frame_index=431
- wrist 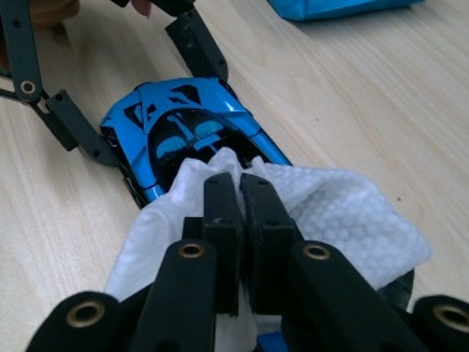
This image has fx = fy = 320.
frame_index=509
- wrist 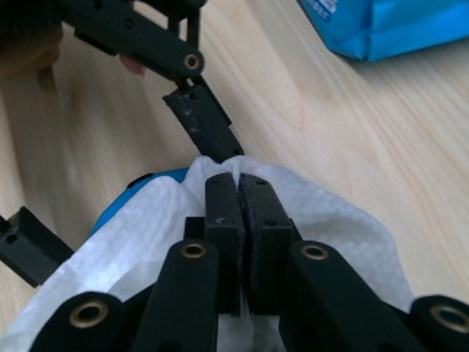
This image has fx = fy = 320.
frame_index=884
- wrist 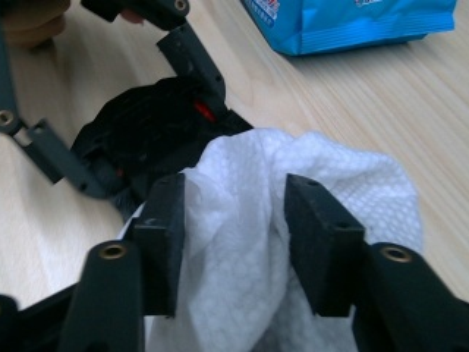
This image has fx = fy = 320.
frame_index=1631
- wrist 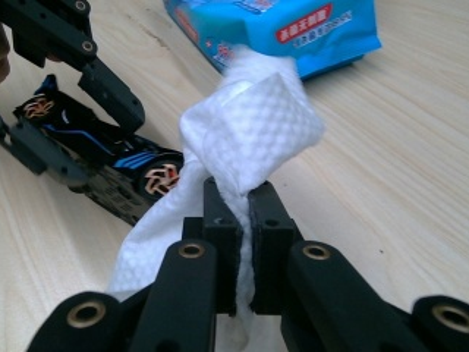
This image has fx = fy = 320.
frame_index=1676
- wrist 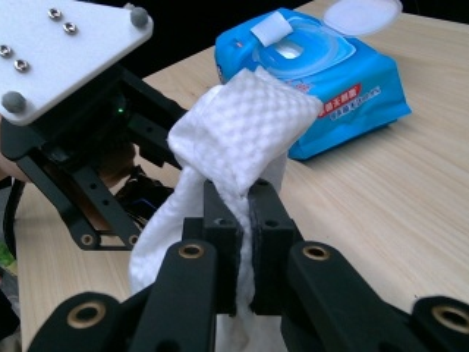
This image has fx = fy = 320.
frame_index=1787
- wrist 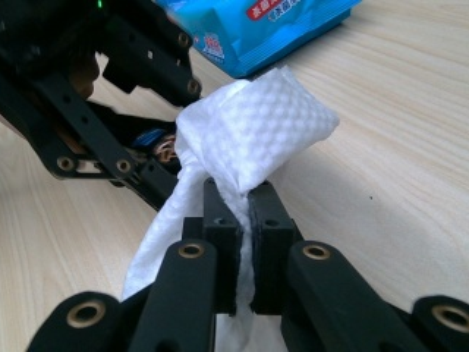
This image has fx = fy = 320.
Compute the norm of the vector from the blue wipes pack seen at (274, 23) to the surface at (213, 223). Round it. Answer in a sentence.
Between the blue wipes pack seen at (274, 23) and the surface at (213, 223), the distance is 22 cm.
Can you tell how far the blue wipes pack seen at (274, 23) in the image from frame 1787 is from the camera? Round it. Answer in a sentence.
The distance from the camera to the blue wipes pack seen at (274, 23) in the image from frame 1787 is 24 cm.
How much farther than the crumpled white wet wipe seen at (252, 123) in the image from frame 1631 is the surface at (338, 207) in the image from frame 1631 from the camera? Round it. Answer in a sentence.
The difference in camera distance, the surface at (338, 207) in the image from frame 1631 minus the crumpled white wet wipe seen at (252, 123) in the image from frame 1631, is 11 cm.
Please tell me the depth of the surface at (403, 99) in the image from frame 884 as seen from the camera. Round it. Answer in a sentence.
The distance between the lens and the surface at (403, 99) in the image from frame 884 is 21 cm.
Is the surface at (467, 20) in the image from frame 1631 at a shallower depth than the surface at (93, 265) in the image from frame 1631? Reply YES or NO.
NO
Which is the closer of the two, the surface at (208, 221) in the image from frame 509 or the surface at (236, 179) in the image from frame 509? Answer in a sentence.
From the camera's viewpoint, the closer of the surface at (208, 221) in the image from frame 509 and the surface at (236, 179) in the image from frame 509 is the surface at (208, 221) in the image from frame 509.
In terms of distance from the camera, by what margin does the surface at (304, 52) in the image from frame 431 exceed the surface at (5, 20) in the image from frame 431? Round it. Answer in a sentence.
The difference in camera distance, the surface at (304, 52) in the image from frame 431 minus the surface at (5, 20) in the image from frame 431, is 10 cm.
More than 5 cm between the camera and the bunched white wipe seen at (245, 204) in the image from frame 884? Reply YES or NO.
YES
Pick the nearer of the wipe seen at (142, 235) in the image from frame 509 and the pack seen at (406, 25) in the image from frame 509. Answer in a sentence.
Of the wipe seen at (142, 235) in the image from frame 509 and the pack seen at (406, 25) in the image from frame 509, the shallower in depth is the wipe.
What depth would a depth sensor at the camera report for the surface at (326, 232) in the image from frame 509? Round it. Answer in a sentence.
The surface at (326, 232) in the image from frame 509 has a depth from the camera of 9 cm.
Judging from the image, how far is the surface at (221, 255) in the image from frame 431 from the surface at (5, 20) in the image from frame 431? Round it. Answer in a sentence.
Measured point to point, the surface at (221, 255) in the image from frame 431 and the surface at (5, 20) in the image from frame 431 are 12 cm apart.
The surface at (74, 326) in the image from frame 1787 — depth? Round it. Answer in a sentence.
Measured from the camera, the surface at (74, 326) in the image from frame 1787 is 5 cm away.
